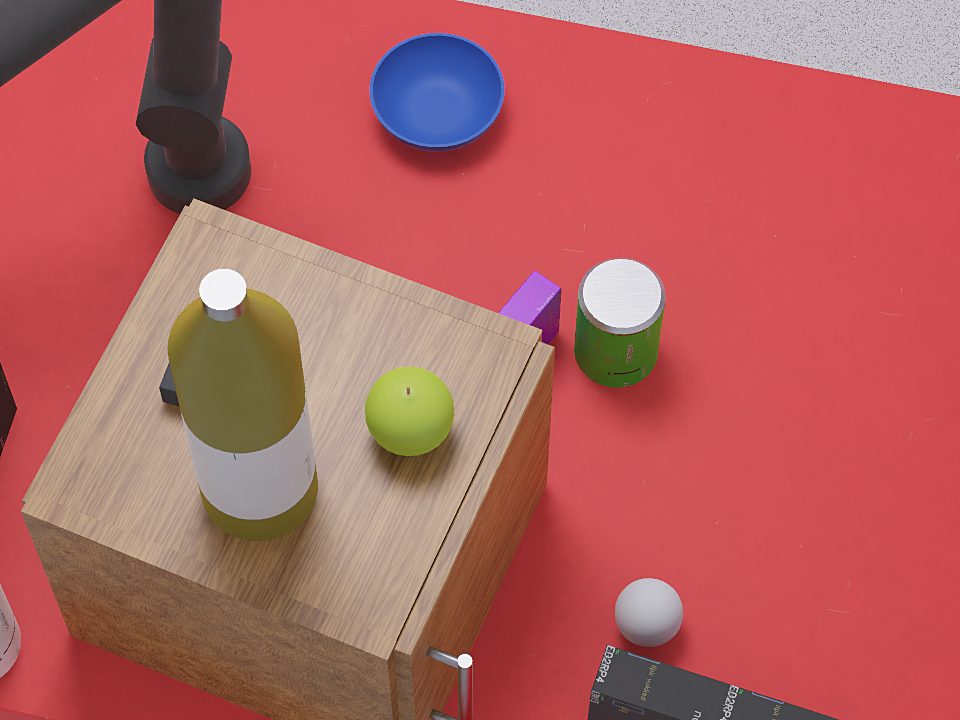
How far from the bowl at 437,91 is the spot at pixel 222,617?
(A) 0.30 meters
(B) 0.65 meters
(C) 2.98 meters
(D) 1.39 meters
(B) 0.65 meters
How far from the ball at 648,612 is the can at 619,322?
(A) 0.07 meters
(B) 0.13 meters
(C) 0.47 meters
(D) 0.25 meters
(D) 0.25 meters
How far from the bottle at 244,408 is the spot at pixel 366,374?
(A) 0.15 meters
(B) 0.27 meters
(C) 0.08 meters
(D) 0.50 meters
(B) 0.27 meters
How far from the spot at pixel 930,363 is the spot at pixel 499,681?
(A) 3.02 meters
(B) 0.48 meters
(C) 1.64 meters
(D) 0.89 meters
(B) 0.48 meters
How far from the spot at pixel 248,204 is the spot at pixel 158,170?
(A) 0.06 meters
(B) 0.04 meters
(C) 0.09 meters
(C) 0.09 meters
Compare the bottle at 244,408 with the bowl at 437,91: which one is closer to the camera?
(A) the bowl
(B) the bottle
(B) the bottle
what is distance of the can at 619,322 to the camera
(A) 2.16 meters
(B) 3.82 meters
(A) 2.16 meters
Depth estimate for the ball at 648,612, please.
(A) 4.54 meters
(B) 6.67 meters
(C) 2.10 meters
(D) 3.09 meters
(C) 2.10 meters
